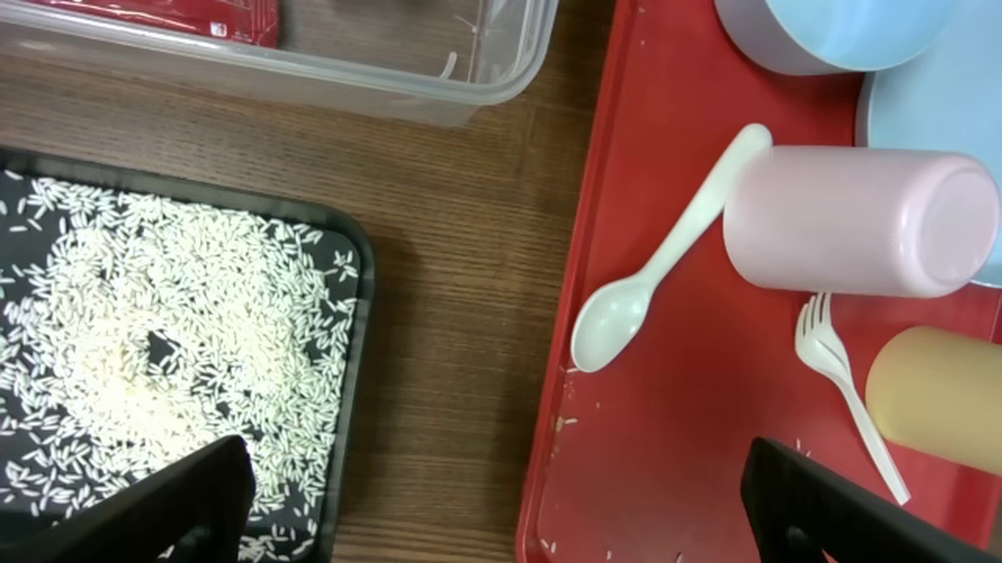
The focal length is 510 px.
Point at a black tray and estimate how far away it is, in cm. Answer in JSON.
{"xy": [25, 163], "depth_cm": 21.1}
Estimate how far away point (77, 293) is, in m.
0.221
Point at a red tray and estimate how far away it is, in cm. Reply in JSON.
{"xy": [631, 499], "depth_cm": 28.1}
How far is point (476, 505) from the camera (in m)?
0.268
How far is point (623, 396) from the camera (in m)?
0.274
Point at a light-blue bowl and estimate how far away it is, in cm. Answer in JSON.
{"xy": [930, 100], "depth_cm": 28.6}
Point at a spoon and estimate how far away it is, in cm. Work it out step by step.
Pixel: (614, 311)
Opposite edges: (576, 364), (756, 124)
Span in the image = √((756 − 576)² + (364 − 124)²) = 300 px
Physical span ≈ 15.7 cm
Distance from the camera = focal length × physical span / span in the image = 510 × 15.7 / 300 = 26.7 cm
